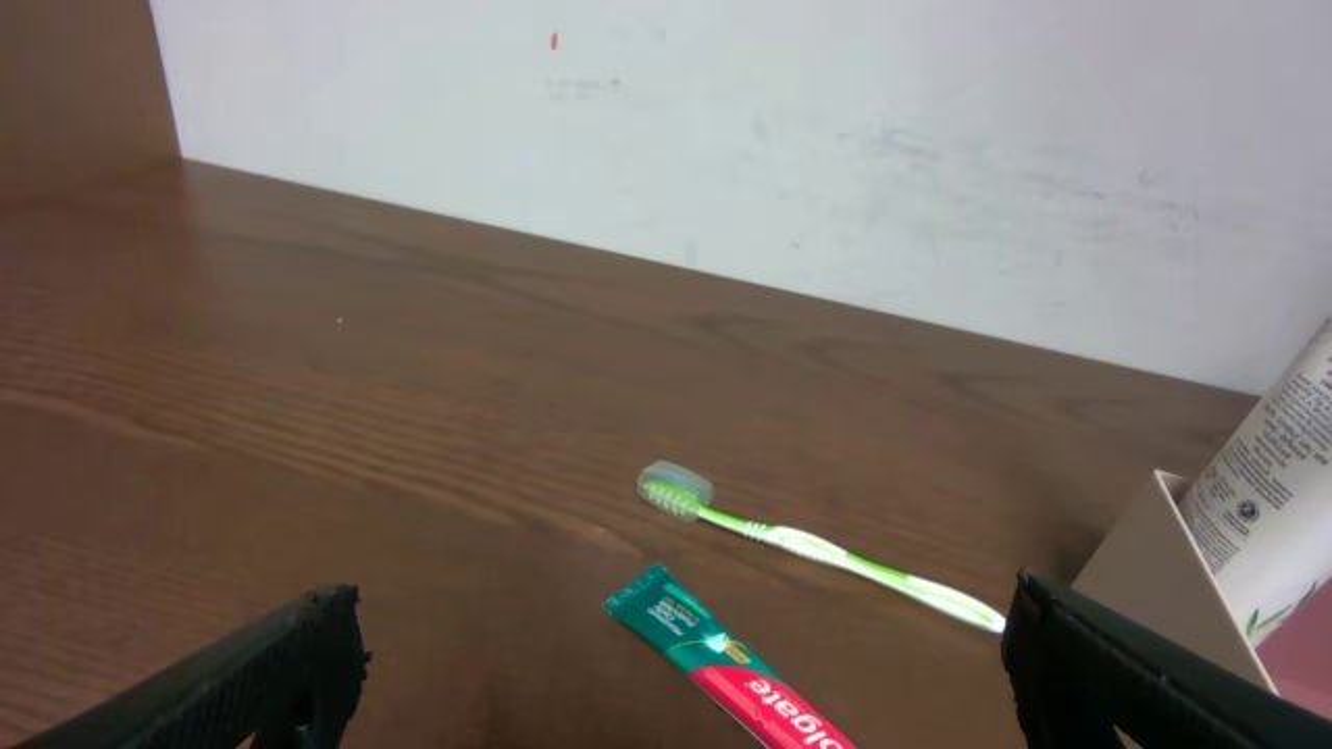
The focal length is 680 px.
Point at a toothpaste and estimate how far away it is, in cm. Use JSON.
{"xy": [654, 606], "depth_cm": 29.1}
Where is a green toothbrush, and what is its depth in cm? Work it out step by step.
Location: (673, 487)
Opposite edges: (640, 474), (991, 632)
Size in the image = sqrt((991 - 640)^2 + (632 - 474)^2) = 385 px
Real size ≈ 18.8 cm
Depth = focal length * real size / size in the image = 680 * 18.8 / 385 = 33.2 cm
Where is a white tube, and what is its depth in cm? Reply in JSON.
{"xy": [1256, 506], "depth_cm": 24.2}
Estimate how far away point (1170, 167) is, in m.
0.52
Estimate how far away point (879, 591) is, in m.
0.33
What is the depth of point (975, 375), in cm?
54.7
